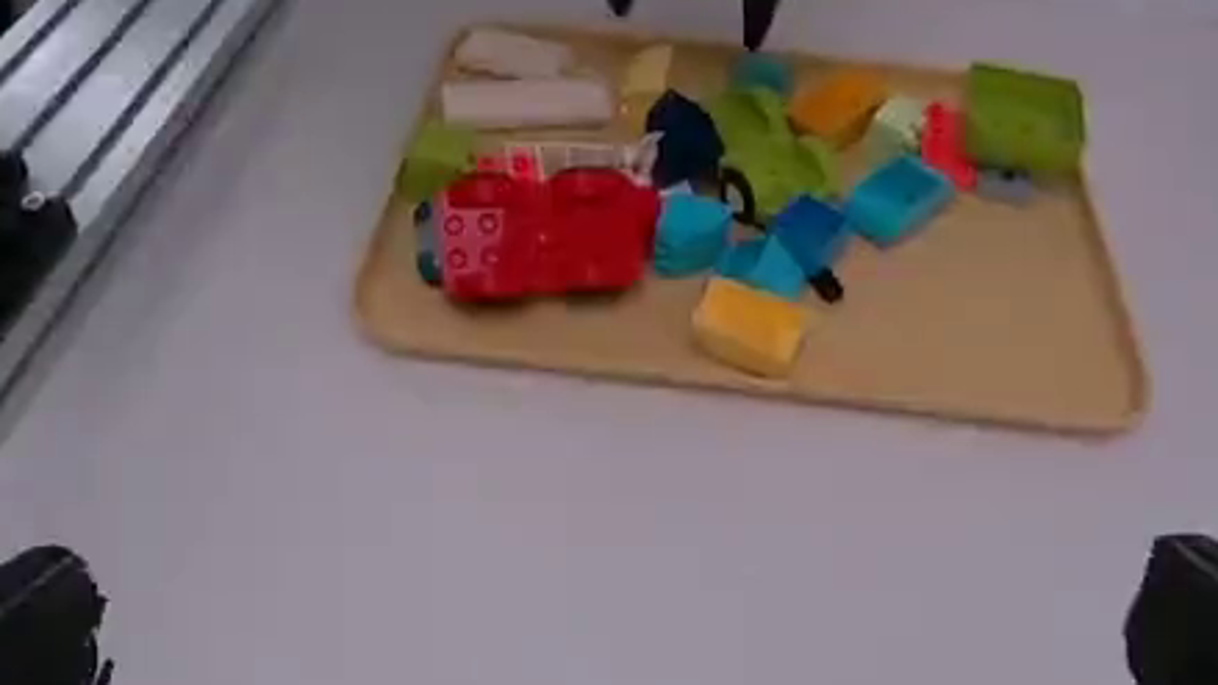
### Please work out how wide the green block at (1019,115) is. Tell me briefly.
0.062 m, roughly.

### Distance of the green block at (1019,115) from the lens? Answer in a sentence.
That's 0.603 m.

